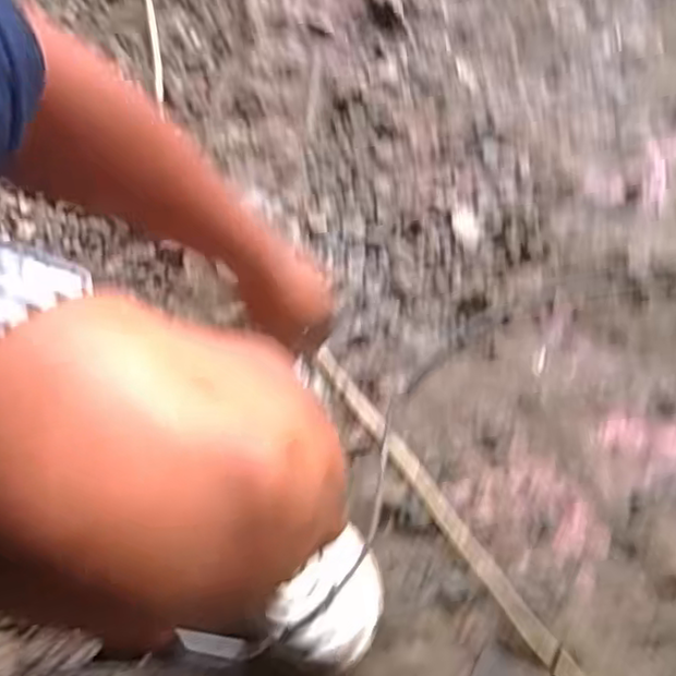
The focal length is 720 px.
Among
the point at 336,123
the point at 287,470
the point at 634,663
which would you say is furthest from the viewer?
the point at 336,123

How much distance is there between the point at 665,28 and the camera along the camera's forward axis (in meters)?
0.892

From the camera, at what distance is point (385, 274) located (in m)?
0.835

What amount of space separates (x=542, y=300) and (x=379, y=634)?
40.5cm

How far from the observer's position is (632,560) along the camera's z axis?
0.735 metres

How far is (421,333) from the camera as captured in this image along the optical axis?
81.2 cm

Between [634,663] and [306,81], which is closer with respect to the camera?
[634,663]

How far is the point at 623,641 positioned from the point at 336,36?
2.556 ft

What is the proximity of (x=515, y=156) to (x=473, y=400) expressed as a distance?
31.0 cm

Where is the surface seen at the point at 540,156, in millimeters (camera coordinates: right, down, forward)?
(251, -222, 870)

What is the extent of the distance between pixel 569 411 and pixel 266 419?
1.887 ft

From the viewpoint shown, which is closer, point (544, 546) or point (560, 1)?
point (544, 546)

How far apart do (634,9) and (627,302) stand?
40.0 centimetres

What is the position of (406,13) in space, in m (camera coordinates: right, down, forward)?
(0.089, -0.401, 0.902)

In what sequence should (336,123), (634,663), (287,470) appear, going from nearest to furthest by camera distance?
(287,470) → (634,663) → (336,123)

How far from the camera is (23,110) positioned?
1.049 feet

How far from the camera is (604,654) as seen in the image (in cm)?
69.5

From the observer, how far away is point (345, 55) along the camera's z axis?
3.051 feet

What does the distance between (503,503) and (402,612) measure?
0.507 ft

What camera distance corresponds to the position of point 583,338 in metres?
0.795

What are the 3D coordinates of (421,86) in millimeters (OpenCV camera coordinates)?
(109, -314, 906)

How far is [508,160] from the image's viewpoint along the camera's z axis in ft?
2.850

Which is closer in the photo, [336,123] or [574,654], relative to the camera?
[574,654]
